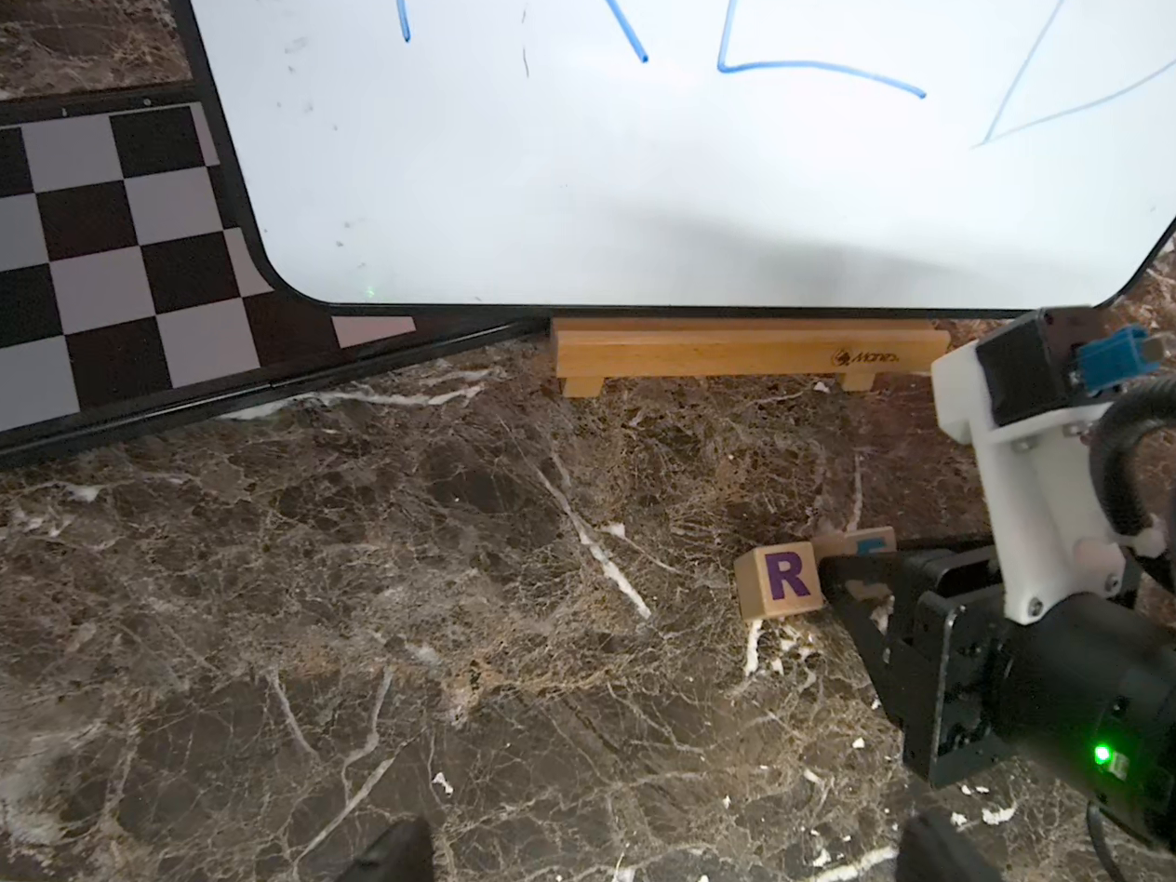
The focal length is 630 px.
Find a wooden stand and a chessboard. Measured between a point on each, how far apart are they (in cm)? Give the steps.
Wooden stand: at (600, 346), depth ≈ 26.3 cm
Chessboard: at (35, 295), depth ≈ 24.5 cm
Gap across the image ≈ 22.1 cm
Depth gap = 26.3 - 24.5 = 1.8 cm
Distance = √(gap across the image² + depth gap²) = √(22.1² + 1.8²) = 22.2 cm
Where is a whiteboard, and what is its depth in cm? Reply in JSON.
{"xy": [575, 128], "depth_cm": 22.2}
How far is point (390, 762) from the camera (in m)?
0.256
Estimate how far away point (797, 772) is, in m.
0.292
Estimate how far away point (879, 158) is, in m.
0.254
